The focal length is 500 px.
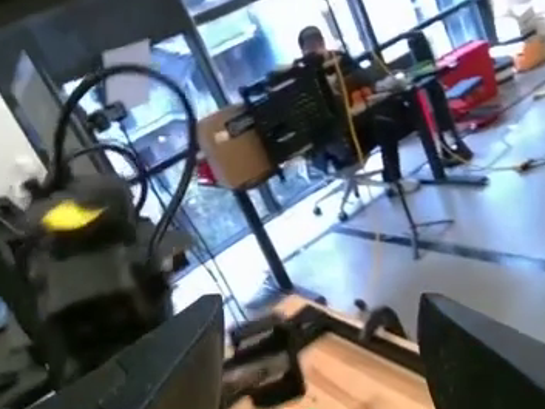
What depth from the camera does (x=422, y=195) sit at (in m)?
3.55

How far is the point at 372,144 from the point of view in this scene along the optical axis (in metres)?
3.08

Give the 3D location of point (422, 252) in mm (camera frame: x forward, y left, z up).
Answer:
(2817, -852, -273)

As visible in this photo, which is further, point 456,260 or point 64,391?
point 456,260

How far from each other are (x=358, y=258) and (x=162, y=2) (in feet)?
7.49

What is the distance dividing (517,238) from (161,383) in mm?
2768

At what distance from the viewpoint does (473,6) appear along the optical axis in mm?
5033

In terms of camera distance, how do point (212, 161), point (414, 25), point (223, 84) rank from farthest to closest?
point (414, 25)
point (223, 84)
point (212, 161)

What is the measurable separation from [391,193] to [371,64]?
997 mm

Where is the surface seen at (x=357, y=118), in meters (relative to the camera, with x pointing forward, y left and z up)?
(2.817, -0.477, 0.480)

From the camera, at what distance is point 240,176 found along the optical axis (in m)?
2.56

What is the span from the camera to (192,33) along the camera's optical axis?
3756mm

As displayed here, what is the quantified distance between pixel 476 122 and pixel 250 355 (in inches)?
172.54

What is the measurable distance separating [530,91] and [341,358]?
14.758 feet

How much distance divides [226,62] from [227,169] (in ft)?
5.38

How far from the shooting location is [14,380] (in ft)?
3.39

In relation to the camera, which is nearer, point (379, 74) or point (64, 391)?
point (64, 391)

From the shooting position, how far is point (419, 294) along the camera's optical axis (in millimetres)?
2453

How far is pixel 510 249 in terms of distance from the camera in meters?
2.47

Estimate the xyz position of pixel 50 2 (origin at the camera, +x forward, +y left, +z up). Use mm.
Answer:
(3297, 1432, 1301)

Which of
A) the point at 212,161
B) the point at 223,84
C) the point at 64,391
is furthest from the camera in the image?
the point at 223,84

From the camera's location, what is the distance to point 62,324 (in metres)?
0.27

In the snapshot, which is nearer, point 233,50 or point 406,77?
point 406,77
